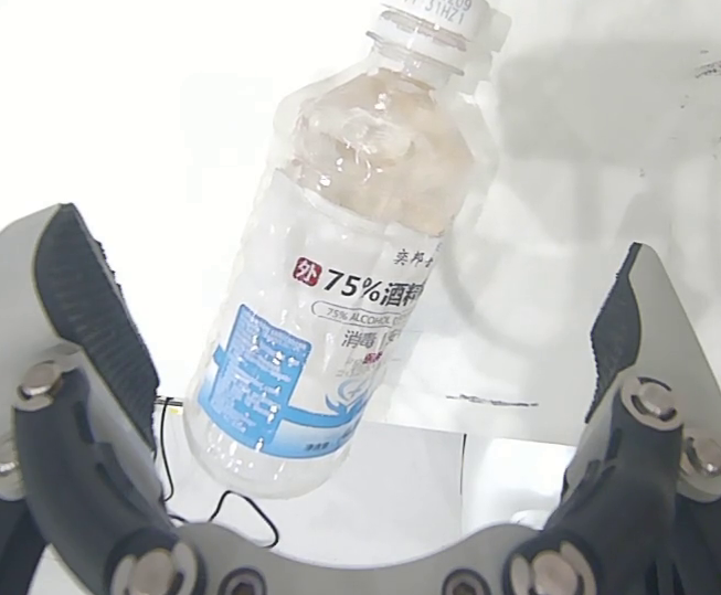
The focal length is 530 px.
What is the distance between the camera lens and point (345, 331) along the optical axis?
0.517 ft

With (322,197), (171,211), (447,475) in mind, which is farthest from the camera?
(447,475)

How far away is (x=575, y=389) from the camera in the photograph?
21.8 cm

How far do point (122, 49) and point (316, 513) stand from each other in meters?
1.06

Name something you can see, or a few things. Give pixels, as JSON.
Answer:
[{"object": "clear plastic bottle", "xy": [324, 299]}]

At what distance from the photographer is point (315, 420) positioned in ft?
0.56

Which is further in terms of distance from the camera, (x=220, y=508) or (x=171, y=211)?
(x=220, y=508)

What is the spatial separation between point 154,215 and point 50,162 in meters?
0.06

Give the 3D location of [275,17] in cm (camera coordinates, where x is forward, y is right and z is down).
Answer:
(18.3, -3.2, -10.4)

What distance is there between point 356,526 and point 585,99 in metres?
1.07

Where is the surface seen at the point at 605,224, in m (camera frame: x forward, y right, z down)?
(0.185, 0.087, -0.026)

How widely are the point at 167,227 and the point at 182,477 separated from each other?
1.07 m

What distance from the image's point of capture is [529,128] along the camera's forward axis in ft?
0.58

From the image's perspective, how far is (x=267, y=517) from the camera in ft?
3.80

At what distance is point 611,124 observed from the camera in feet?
0.56

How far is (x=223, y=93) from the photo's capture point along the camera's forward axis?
0.20 metres

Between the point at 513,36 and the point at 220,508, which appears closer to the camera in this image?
the point at 513,36

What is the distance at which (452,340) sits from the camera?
22.1cm
